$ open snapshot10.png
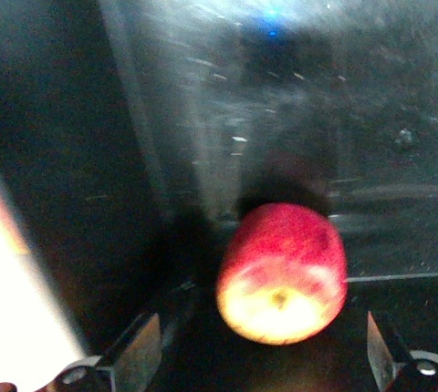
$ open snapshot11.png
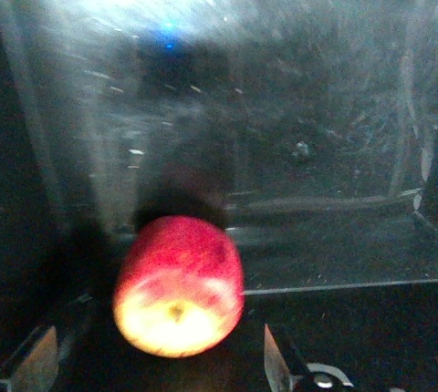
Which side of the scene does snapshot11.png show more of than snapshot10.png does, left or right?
right
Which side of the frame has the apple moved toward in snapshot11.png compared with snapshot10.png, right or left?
left
